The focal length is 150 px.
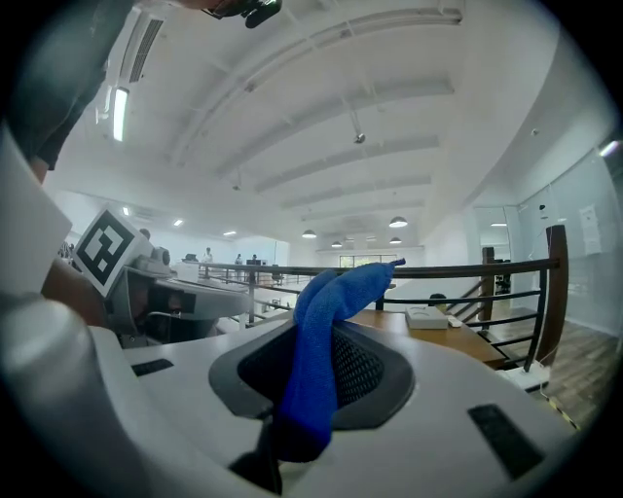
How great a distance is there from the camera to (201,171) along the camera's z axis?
3.062 meters

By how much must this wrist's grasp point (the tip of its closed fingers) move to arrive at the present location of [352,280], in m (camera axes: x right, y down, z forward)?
(0.039, -0.027, 0.006)

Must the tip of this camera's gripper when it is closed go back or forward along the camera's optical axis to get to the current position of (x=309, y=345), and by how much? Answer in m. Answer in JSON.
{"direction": "back", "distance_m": 0.020}

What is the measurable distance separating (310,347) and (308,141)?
3.545 meters

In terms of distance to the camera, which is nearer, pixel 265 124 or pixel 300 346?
pixel 300 346

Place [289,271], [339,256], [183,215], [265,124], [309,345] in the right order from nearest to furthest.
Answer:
[309,345], [289,271], [265,124], [183,215], [339,256]

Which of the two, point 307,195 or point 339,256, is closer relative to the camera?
point 307,195

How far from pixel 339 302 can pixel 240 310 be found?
0.361ft

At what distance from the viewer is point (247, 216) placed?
4255 millimetres

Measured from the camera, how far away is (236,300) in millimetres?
139

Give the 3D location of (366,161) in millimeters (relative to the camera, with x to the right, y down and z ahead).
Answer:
(1308, -2098, 3180)

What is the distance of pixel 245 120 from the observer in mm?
2032

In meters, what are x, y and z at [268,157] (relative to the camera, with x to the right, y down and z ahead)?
(-1.066, -2.179, 3.127)

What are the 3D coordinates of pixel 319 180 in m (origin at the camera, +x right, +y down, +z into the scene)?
(0.203, -1.954, 4.037)

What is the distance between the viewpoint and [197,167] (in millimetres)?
2886

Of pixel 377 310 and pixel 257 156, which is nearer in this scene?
pixel 377 310

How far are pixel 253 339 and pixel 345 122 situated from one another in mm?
3282

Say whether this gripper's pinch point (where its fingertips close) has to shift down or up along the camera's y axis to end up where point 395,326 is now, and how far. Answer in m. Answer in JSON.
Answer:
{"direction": "down", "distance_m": 0.330}

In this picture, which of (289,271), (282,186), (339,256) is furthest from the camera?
(339,256)

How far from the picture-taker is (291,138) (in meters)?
2.639

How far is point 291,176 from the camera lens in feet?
12.498

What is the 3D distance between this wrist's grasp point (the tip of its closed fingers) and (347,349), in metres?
0.042

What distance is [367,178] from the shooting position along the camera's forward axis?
12.420ft

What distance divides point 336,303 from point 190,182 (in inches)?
177.84

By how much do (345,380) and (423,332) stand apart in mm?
691

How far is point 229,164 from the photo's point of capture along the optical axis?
3.132 metres

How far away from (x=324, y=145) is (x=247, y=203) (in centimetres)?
274.5
